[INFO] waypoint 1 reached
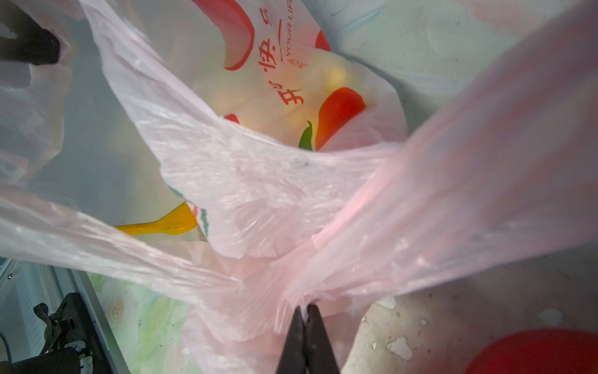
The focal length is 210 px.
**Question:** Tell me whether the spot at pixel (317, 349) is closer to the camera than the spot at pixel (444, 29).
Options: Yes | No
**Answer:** Yes

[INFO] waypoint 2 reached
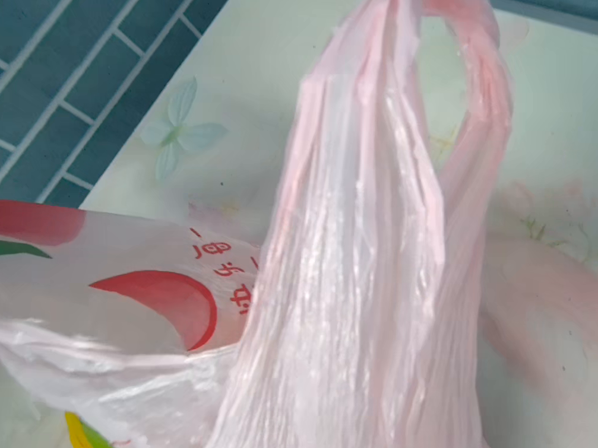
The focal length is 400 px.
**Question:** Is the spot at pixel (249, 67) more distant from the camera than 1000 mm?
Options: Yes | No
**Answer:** No

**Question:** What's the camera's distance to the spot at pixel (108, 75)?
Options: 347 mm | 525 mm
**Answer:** 525 mm

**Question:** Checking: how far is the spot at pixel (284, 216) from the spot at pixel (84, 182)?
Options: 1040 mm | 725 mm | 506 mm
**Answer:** 506 mm

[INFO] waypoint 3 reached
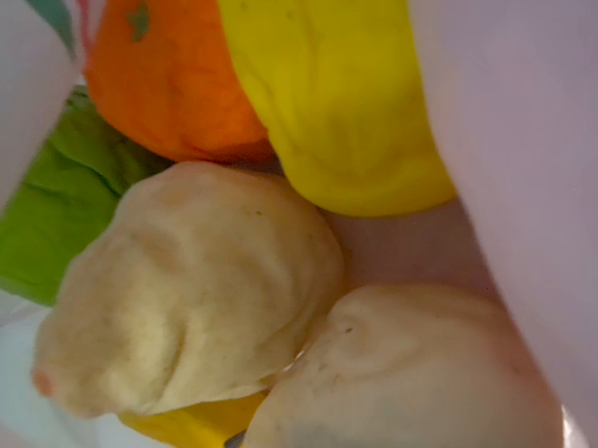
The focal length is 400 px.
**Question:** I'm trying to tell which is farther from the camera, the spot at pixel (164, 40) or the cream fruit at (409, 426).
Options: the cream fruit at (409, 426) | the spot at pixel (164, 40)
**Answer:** the spot at pixel (164, 40)

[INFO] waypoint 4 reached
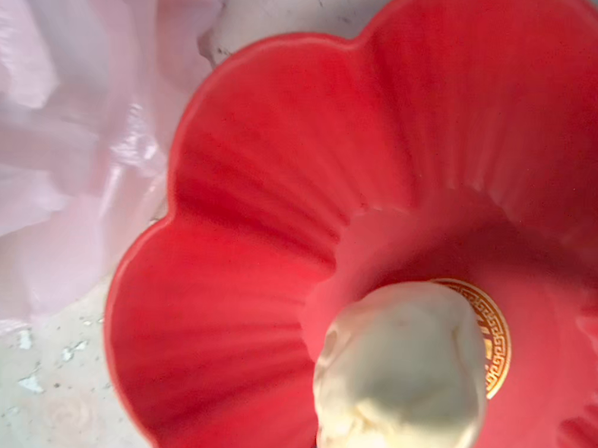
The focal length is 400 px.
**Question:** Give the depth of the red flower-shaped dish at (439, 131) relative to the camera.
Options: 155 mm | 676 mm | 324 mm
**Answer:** 155 mm

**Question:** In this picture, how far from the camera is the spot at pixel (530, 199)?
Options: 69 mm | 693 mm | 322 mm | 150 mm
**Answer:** 150 mm

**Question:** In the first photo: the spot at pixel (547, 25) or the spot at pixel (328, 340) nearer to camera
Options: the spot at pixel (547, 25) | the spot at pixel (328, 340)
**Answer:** the spot at pixel (328, 340)

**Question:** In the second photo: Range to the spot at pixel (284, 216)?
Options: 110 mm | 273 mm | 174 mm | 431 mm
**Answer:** 110 mm

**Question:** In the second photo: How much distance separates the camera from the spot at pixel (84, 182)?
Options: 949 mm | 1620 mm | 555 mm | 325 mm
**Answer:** 555 mm

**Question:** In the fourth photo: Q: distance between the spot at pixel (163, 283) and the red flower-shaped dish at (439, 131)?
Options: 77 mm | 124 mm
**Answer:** 124 mm

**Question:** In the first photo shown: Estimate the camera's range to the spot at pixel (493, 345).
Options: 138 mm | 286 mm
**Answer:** 138 mm

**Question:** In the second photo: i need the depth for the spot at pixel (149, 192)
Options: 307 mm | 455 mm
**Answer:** 455 mm

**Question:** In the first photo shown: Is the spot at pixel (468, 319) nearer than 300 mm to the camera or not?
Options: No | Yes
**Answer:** Yes

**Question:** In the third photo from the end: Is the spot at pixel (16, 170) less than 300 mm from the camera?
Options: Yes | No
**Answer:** No

